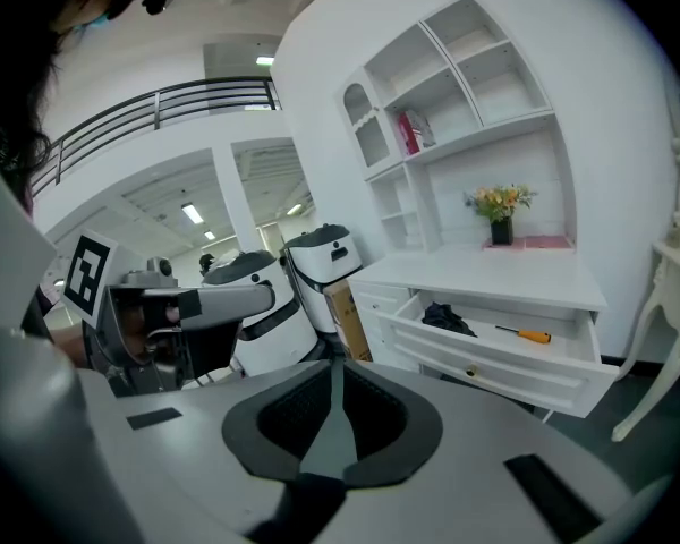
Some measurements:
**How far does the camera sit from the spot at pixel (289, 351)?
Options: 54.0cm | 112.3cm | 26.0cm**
112.3cm

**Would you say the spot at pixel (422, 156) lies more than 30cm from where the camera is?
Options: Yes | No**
Yes

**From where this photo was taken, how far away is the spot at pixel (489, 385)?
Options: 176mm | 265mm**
265mm

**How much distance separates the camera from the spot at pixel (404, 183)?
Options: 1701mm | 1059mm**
1059mm

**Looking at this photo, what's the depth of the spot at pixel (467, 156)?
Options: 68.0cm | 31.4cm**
68.0cm

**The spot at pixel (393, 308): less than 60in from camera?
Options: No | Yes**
Yes

